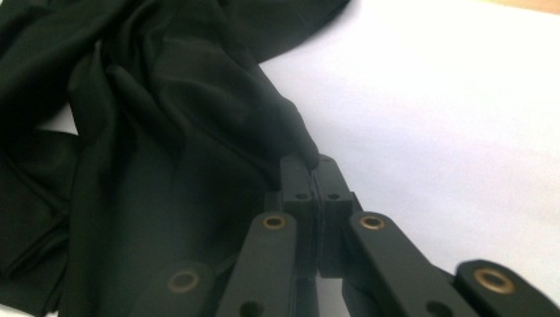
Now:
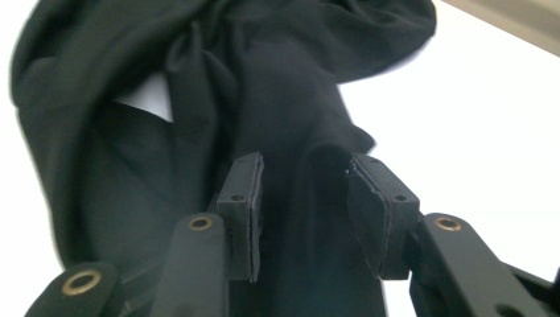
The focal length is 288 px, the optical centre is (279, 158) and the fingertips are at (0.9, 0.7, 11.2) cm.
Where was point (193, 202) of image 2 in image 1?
[90, 201]
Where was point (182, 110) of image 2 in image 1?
[84, 120]
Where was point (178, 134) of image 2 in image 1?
[87, 145]
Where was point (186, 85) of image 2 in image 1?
[85, 97]
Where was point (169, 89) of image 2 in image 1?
[70, 105]
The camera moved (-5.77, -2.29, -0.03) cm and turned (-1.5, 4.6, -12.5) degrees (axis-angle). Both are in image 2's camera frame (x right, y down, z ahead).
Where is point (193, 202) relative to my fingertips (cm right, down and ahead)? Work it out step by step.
In image 1: (90, 201)
Lens distortion: small
Corrected for the turn = (90, 201) rotated by (1.5, -4.6, 12.5) degrees = (51, 149)
Disparity in x = 51 − 193 = -142 px
Pixels from centre = 51 − 279 = -228 px
Depth = (focal length × move right − pixels from centre × move ahead) / disparity = (288 × (-5.77) − (-228) × (-0.03)) / (-142) = (-1661.76 − 6.84) / (-142) = -1668.6 / (-142) = 11.8 cm
Right of the camera = (x − centre x) × depth / focal length = (193 − 279) × 11.8 / 288 = -3.5 cm
Down from the camera = (y − centre y) × depth / focal length = (202 − 158) × 11.8 / 288 = 1.8 cm
Offset = (right, down, depth) − fingertips = (-3.5, 1.8, 11.8) − (0.9, 0.7, 11.2) = (-4.4, 1.1, 0.6) cm
Would the fingertips close on that exact spot? maybe
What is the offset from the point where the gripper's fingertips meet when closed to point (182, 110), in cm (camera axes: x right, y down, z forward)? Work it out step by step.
In image 1: (84, 120)
Lens distortion: small
Corrected for the turn = (84, 120) rotated by (1.5, -4.6, 12.5) degrees = (62, 63)
Disparity in x = 62 − 182 = -120 px
Pixels from centre = 62 − 279 = -217 px
Depth = (focal length × move right − pixels from centre × move ahead) / disparity = (288 × (-5.77) − (-217) × (-0.03)) / (-120) = (-1661.76 − 6.51) / (-120) = -1668.27 / (-120) = 13.9 cm
Right of the camera = (x − centre x) × depth / focal length = (182 − 279) × 13.9 / 288 = -4.7 cm
Down from the camera = (y − centre y) × depth / focal length = (110 − 158) × 13.9 / 288 = -2.3 cm
Offset = (right, down, depth) − fingertips = (-4.7, -2.3, 13.9) − (0.9, 0.7, 11.2) = (-5.6, -3.0, 2.7) cm
Would the fingertips close on that exact spot? no
